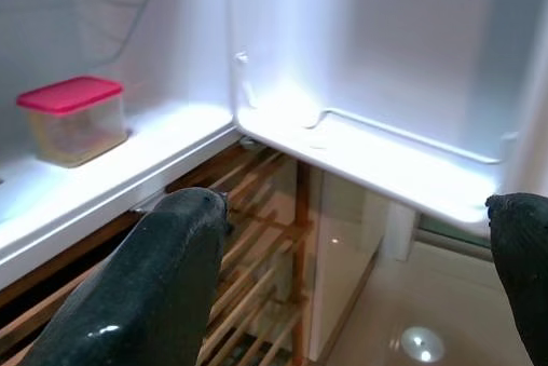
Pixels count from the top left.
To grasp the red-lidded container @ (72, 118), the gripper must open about 9 cm.
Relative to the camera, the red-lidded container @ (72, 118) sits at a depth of 41 cm.
